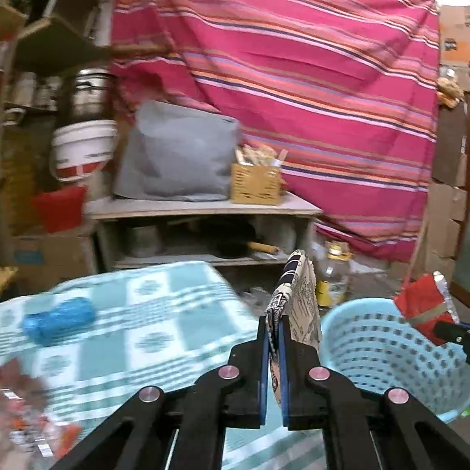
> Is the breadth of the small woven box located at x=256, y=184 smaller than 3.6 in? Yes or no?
No
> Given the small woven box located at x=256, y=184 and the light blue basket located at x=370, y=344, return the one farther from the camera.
small woven box
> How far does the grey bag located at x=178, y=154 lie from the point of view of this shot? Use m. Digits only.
0.76
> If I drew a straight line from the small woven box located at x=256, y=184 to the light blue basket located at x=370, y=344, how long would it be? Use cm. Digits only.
60
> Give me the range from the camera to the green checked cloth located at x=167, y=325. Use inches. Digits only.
14
